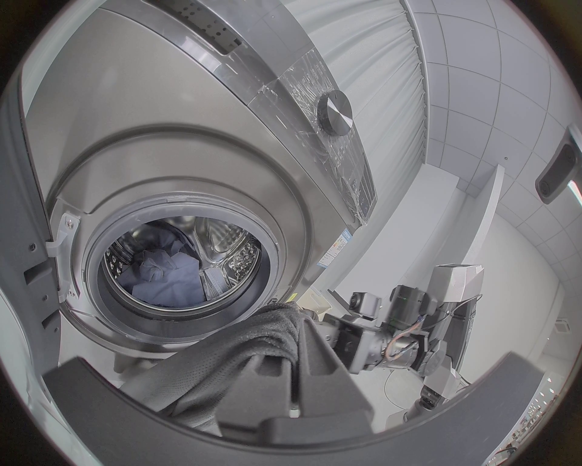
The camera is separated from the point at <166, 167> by 5 inches.
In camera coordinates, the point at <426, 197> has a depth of 82 inches.
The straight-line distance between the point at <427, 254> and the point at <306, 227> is 107 inches.
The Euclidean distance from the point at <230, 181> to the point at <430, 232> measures 113 inches.
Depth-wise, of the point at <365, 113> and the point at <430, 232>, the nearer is the point at <365, 113>.
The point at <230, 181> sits 7 inches from the camera.
